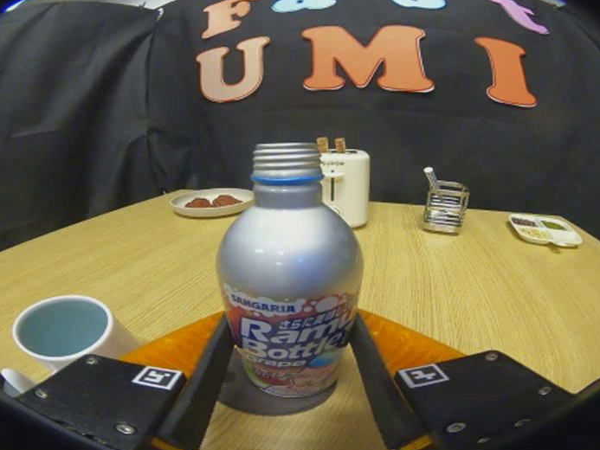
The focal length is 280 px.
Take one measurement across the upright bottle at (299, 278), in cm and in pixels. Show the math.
Actual size: about 6.0 cm
Opposite edges: (219, 278), (361, 278)
Apparent size = 361 - 219 = 142 px
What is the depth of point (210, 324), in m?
0.132
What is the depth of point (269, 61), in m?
0.781
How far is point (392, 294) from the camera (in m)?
0.300
